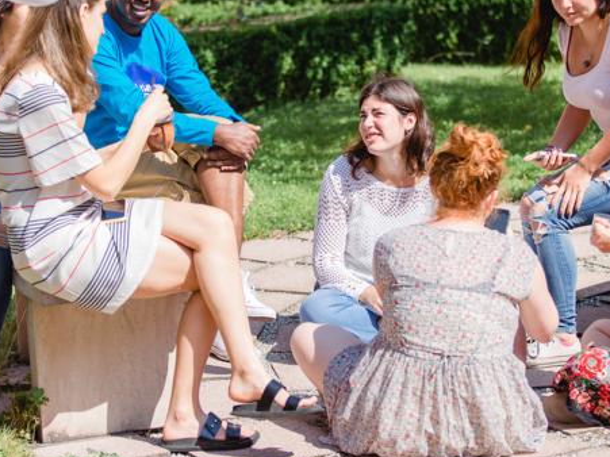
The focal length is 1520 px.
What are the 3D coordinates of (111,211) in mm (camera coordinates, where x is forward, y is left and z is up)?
(4577, 581, 51)

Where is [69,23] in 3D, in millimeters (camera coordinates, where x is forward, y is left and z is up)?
(4203, 652, 568)

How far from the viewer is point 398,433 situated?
4.14m

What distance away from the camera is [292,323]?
5691mm

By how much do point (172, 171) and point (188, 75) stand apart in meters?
0.39

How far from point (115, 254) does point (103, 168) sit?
26cm

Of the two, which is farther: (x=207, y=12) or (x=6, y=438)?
(x=207, y=12)

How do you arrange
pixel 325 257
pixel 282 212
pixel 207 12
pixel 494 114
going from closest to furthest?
1. pixel 325 257
2. pixel 282 212
3. pixel 494 114
4. pixel 207 12

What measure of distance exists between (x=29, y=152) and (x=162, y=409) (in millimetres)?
979

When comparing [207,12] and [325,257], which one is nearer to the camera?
[325,257]

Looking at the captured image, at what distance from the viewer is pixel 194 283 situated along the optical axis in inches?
169

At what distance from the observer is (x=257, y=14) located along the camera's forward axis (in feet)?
38.8

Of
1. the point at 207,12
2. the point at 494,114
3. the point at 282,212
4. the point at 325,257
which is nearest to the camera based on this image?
the point at 325,257

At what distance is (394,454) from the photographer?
4.19m

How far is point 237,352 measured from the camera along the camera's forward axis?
427 cm

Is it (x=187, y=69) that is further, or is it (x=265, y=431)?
(x=187, y=69)

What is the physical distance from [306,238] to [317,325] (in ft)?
8.01

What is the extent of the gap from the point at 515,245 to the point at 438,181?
10.9 inches

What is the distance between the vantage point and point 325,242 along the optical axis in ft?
16.4

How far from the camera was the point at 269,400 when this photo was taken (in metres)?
4.40

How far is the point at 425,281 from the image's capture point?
4.15 metres

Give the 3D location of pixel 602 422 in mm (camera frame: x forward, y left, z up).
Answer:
(4453, -863, -562)

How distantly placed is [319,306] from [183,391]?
2.15 feet
